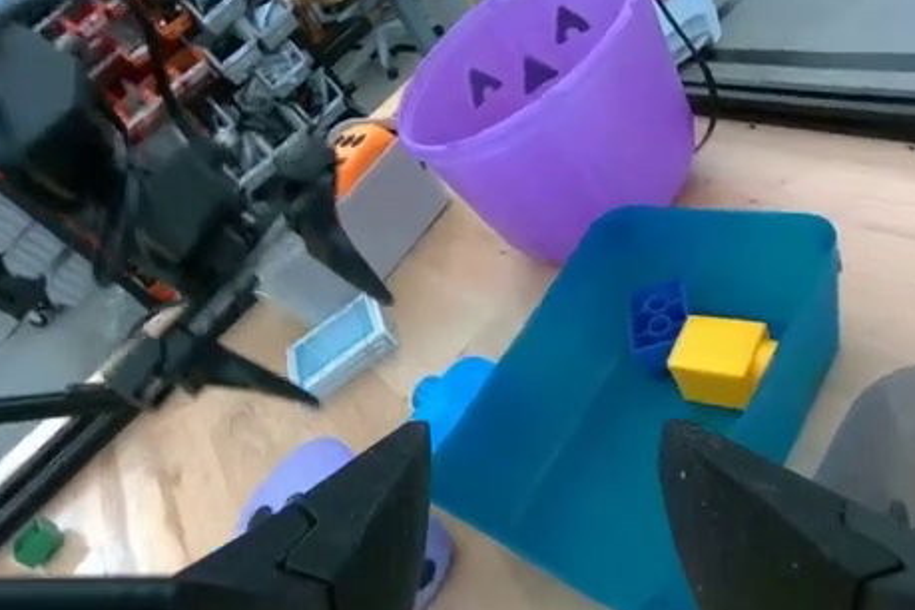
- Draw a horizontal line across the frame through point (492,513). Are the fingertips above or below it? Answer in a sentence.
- In the frame, the fingertips are above point (492,513).
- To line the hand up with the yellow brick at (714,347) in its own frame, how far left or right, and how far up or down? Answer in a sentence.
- Move the gripper 3.9 inches right and 2.2 inches down.
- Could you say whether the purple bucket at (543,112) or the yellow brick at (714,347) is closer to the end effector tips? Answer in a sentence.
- The yellow brick is nearer.
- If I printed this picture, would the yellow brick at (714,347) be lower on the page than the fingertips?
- Nope.
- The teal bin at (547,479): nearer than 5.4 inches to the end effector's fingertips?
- nope
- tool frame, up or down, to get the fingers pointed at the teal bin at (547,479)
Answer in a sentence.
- For pointing at the teal bin at (547,479), the required vertical shift in gripper coordinates is down.
